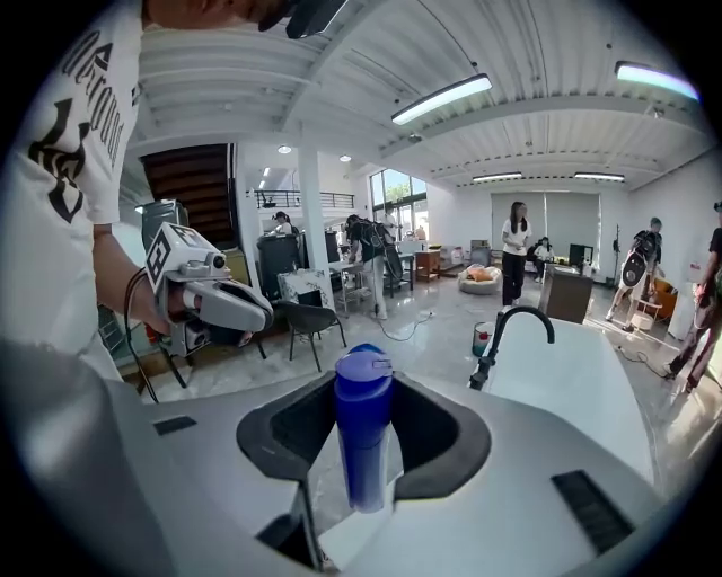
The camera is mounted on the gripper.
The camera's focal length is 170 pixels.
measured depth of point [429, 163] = 340.6 centimetres.
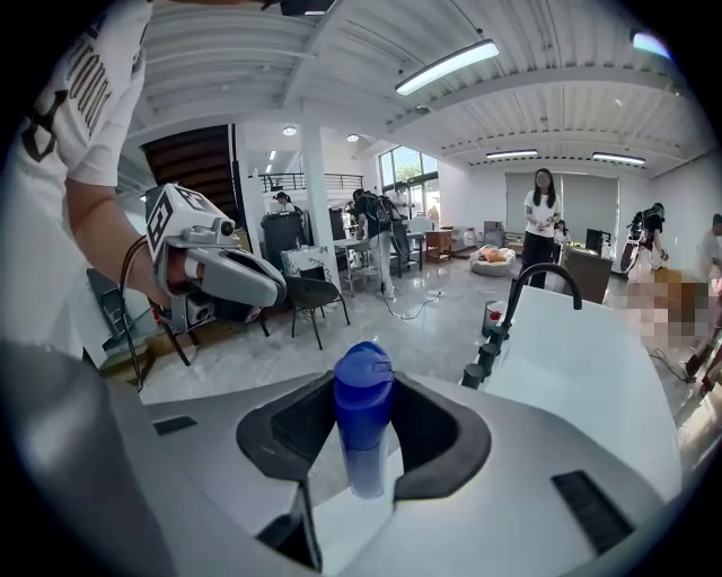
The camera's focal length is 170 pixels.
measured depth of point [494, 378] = 36.2 centimetres.
